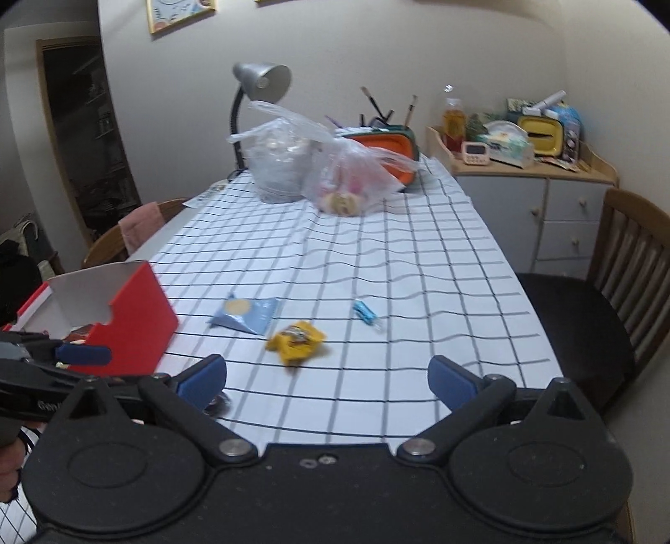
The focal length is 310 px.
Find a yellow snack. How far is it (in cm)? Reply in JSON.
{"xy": [298, 340], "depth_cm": 32.6}
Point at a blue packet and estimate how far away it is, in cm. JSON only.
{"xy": [240, 314], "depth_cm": 39.1}
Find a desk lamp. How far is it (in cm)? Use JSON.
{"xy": [266, 82], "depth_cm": 69.4}
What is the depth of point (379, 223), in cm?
57.4
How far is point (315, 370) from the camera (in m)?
0.318
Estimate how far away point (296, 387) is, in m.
0.303
